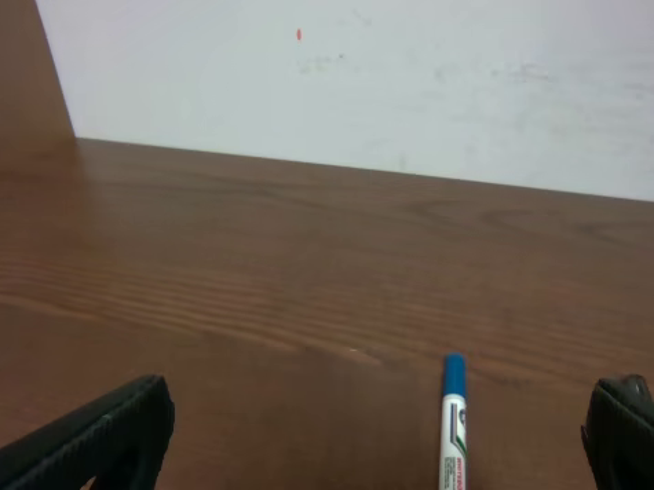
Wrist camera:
[INFO] Vertical direction from the gripper axis to the blue-and-white marker in wrist view: down
[INFO] fingertip plane to the blue-and-white marker (centimeters): 10.4
[INFO] left or right from the gripper to the blue-and-white marker: right
